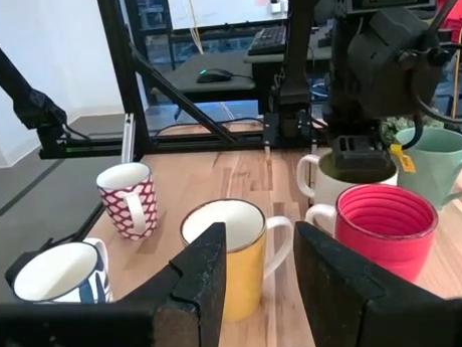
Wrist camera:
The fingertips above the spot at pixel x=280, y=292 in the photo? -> yes
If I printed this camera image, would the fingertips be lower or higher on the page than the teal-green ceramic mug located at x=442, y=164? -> lower
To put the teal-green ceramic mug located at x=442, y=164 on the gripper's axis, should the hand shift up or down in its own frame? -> down
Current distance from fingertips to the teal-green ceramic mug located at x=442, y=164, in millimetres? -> approximately 389 millimetres
